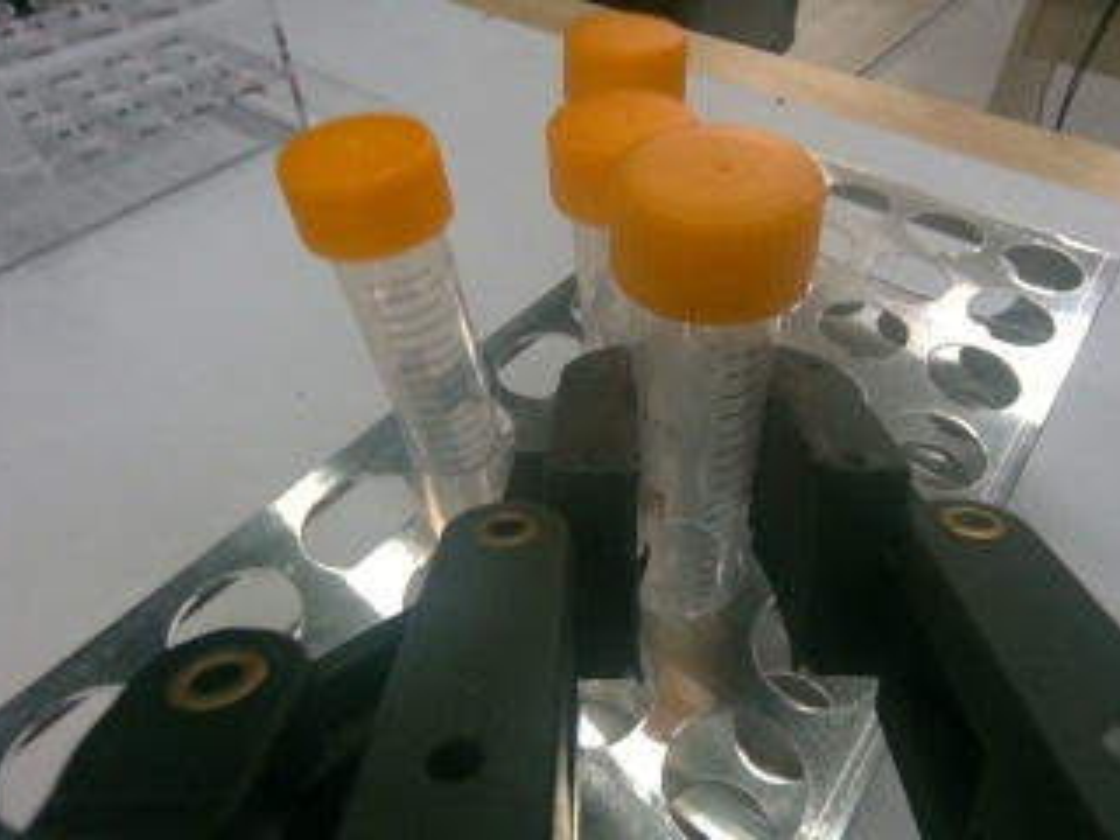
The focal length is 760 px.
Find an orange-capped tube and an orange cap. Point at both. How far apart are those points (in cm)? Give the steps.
Orange-capped tube: at (719, 187), depth: about 6.5 cm
Orange cap: at (365, 183), depth: about 9.2 cm
Offset across the image: about 4.1 cm
Depth offset = 9.2 - 6.5 = 2.7 cm
Straight-line distance = sqrt(offset across the image^2 + depth offset^2) = sqrt(4.1^2 + 2.7^2) = 4.9 cm
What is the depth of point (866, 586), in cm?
7.9
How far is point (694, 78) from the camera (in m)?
0.414
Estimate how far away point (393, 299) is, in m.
0.106
